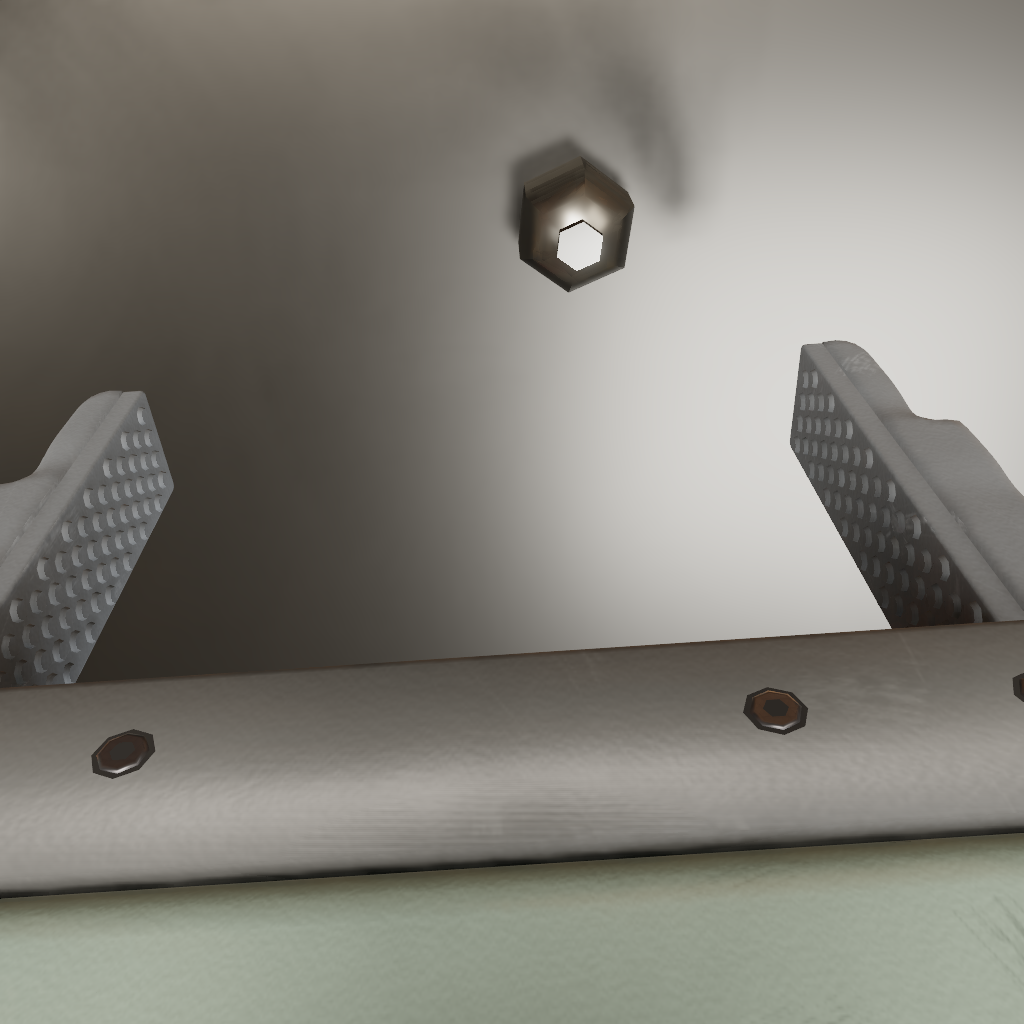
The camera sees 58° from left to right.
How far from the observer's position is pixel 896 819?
0.063 m

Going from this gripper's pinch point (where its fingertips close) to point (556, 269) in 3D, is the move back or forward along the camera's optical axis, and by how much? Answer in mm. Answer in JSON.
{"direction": "forward", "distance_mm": 30}

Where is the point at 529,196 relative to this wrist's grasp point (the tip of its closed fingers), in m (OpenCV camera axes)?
(0.010, -0.048, 0.027)

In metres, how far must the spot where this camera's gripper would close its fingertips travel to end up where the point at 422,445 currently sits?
0.074

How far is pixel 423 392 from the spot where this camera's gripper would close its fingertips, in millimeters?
67

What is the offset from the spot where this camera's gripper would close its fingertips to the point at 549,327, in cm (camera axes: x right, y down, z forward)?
(1.5, -2.7, 5.5)

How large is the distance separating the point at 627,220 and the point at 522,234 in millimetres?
22

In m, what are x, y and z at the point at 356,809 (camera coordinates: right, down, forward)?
(-0.011, 0.021, 0.066)

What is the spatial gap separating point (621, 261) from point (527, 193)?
0.024 m

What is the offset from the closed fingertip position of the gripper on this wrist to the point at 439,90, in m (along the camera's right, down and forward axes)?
(-0.008, -0.069, 0.026)

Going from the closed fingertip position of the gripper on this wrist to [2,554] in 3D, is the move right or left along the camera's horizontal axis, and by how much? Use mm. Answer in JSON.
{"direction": "left", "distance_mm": 59}

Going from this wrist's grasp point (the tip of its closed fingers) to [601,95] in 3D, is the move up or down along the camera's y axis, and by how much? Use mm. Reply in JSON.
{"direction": "up", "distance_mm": 69}

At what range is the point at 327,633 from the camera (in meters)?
0.269

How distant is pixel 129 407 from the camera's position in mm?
152

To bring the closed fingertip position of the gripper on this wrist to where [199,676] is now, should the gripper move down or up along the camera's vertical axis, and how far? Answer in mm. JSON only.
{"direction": "down", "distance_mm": 31}

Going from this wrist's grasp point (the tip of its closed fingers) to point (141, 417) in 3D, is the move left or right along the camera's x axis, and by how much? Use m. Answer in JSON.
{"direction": "left", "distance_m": 0.055}

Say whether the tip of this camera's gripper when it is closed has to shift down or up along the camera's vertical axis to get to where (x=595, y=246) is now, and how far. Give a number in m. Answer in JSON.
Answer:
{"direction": "up", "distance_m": 0.037}

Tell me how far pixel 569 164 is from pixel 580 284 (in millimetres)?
25

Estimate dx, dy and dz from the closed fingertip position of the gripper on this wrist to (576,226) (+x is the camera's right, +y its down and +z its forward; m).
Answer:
(0.019, -0.040, 0.022)

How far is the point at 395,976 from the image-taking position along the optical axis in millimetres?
55
